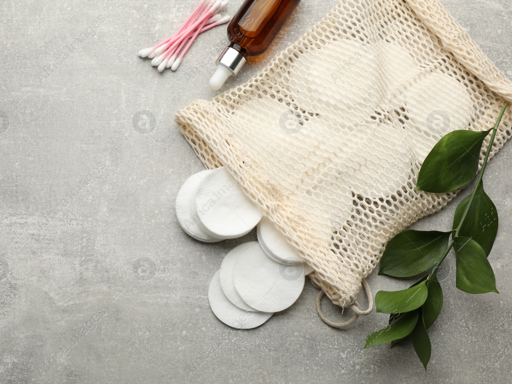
**Question:** I'd like the distance from the camera to the cotton swab located at (204,29). I need it in millimeters.
**Answer:** 438mm

**Question:** From this vantage point, how far off is the pink stemmed cotton swab located at (191,37)? I need it in millimeters.
**Answer:** 436mm

**Question:** Range to the plant stem located at (473,191)? I need it in millimeters.
**Answer:** 391mm

**Question:** does the bottle dropper cap sit further than 1000mm away from the lens
Return a boolean.
**Answer:** false

**Question:** How far into the scene is the leafy branch, counting from the camera? I need it in millimeters.
**Answer:** 392mm

**Question:** Can you tell how far the surface at (157,285) is from the camera? I need it in millimeters.
**Answer:** 409mm

**Question:** How far back from the lens is the surface at (370,133)? I need it in millimeters.
**Answer:** 409mm

